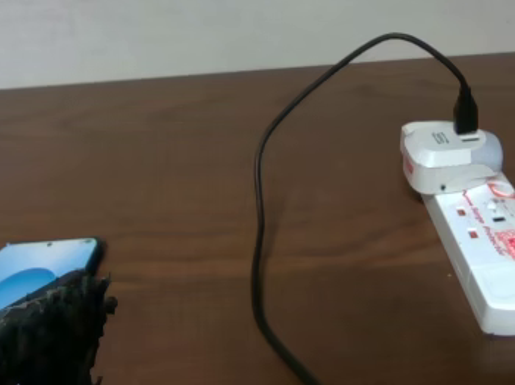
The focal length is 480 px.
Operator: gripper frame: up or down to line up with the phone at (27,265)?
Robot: down
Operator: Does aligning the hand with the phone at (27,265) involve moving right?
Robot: No.
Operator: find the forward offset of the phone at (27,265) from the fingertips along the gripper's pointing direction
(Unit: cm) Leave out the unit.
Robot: 18.9
